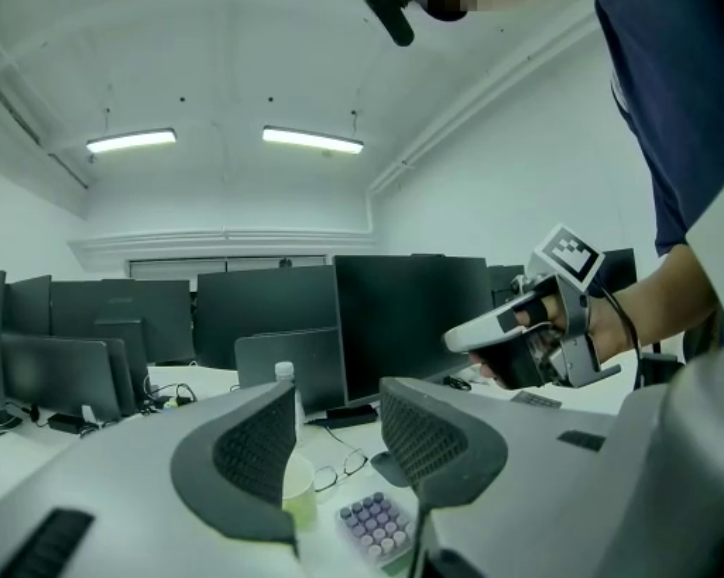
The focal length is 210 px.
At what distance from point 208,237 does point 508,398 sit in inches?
136.84

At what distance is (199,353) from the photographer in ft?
2.216

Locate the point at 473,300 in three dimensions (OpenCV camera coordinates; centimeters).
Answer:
(33.4, 3.8, 61.1)

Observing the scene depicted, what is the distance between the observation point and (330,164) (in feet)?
10.669

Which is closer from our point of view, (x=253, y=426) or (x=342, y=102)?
(x=253, y=426)

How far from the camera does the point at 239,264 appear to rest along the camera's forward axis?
125.40 inches

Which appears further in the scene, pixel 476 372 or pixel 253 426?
pixel 476 372

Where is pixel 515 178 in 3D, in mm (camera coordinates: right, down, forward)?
(1555, -1061, 1749)

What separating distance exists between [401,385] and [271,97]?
3025 mm

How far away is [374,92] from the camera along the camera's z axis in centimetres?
196.1

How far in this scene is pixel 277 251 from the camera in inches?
129.99

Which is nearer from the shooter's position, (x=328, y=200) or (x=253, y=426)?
(x=253, y=426)

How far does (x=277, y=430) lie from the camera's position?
0.086 metres

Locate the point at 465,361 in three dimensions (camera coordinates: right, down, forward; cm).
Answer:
(29.2, 20.5, 56.9)

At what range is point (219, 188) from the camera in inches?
106.54

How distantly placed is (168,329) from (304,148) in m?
3.182

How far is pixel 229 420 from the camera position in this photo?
63 mm

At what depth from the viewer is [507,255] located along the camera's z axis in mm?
1972

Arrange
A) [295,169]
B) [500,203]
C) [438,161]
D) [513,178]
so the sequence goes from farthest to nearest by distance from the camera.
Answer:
1. [295,169]
2. [438,161]
3. [500,203]
4. [513,178]

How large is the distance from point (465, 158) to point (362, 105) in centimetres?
143.8

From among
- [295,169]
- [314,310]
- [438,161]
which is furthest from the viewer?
[295,169]

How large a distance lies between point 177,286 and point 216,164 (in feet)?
10.461

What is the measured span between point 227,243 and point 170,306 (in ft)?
8.734
